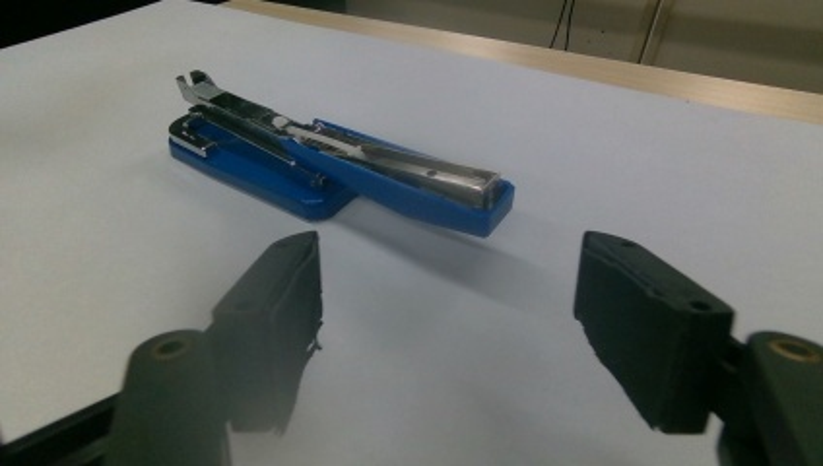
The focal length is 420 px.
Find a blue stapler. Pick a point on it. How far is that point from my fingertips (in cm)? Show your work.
Where the fingertips would meet: pixel (444, 257), depth ≈ 11.2 cm
Blue stapler: pixel (303, 166), depth ≈ 20.6 cm
Ahead = object depth − fingertip depth = 20.6 − 11.2 = 9.4 cm
Right of the fingertips ≈ -6.1 cm
Down from the fingertips ≈ -3.9 cm
Straight-line distance = √(ahead² + right² + down²) = √(9.4² + (-6.1)² + (-3.9)²) = 11.9 cm
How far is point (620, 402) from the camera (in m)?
0.134
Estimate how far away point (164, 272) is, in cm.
18.8
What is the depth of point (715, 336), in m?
0.067
